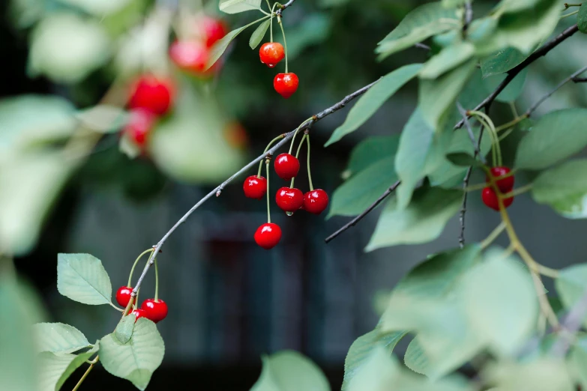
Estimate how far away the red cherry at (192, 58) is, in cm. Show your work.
Edge pixels: (169, 55), (209, 55)
Actual span ≈ 2.0 cm
Span in the image = 209 - 169 = 40 px
Focal length ≈ 1830 px
Distance from the camera = focal length × actual span / span in the image = 1830 × 2.0 / 40 = 91.5 cm
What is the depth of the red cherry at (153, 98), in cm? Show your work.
Edge pixels: (133, 91), (172, 102)
Actual span ≈ 1.9 cm
Span in the image = √((172 - 133)² + (102 - 91)²) = 41 px
Distance from the camera = focal length × actual span / span in the image = 1830 × 1.9 / 41 = 84.8 cm
